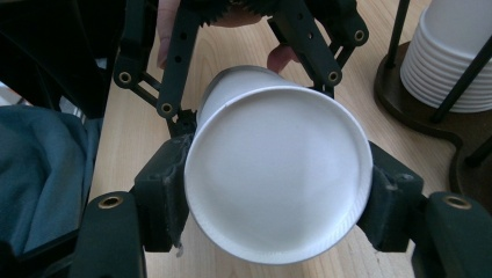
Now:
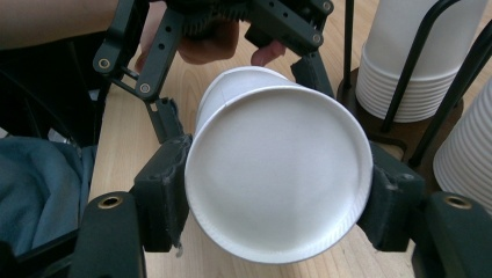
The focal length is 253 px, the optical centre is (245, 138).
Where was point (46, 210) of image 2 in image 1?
[46, 189]
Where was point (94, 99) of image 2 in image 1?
[101, 66]
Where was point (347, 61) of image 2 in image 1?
[396, 35]
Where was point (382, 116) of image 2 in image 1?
[434, 104]
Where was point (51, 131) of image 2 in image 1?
[62, 98]
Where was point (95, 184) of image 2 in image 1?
[100, 163]
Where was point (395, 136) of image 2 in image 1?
[447, 128]
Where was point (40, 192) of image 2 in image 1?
[41, 168]
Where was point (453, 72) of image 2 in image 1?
out of view
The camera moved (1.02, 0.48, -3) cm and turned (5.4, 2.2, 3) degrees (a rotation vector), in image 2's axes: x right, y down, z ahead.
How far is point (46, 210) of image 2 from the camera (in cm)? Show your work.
Same point in image 1: (46, 189)
Lens distortion: small
Corrected for the turn = (46, 189) rotated by (-5.4, -2.2, -3) degrees = (28, 228)
Shift in x = 28 - 46 = -18 px
Pixels from centre = 28 - 245 = -217 px
Depth = (focal length · move right - pixels from centre · move ahead) / shift = (253 · 1.02 - (-217) · (-3)) / (-18) = (258.06 - 651) / (-18) = -392.94 / (-18) = 21.8 cm
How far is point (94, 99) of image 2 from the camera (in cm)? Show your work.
Same point in image 1: (101, 66)
Lens distortion: small
Corrected for the turn = (101, 66) rotated by (-5.4, -2.2, -3) degrees = (88, 98)
Shift in x = 88 - 94 = -6 px, too small to triangulate
Depth by eye ≈ 38.1 cm
